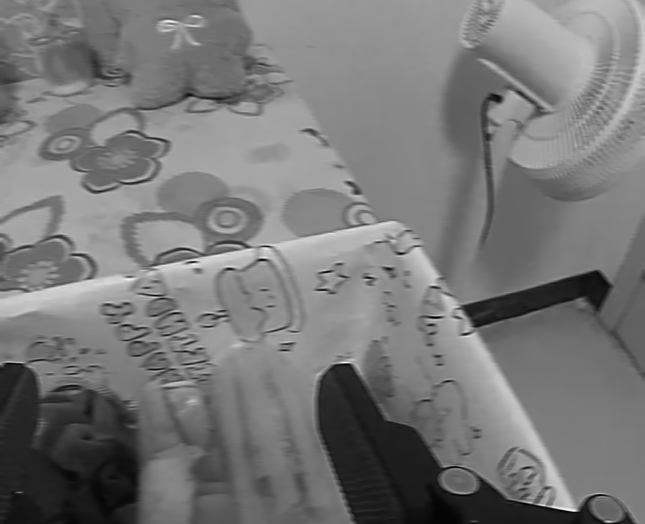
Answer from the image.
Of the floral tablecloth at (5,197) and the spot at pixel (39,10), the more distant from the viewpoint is the spot at pixel (39,10).
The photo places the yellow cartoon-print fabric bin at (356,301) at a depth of 23 centimeters.
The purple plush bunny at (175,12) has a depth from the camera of 46 centimeters.
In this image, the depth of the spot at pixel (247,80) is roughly 54 centimeters.
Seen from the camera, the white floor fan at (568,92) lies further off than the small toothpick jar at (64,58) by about 10 centimeters.
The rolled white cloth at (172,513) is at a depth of 15 centimeters.
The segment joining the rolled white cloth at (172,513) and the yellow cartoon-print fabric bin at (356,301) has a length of 12 centimeters.
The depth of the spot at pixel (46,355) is 19 centimeters.
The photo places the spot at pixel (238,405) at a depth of 19 centimeters.
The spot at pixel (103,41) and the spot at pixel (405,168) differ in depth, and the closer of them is the spot at pixel (103,41).
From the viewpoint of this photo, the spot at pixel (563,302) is 133 centimeters away.
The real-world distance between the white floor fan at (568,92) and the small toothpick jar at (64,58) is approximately 58 centimeters.
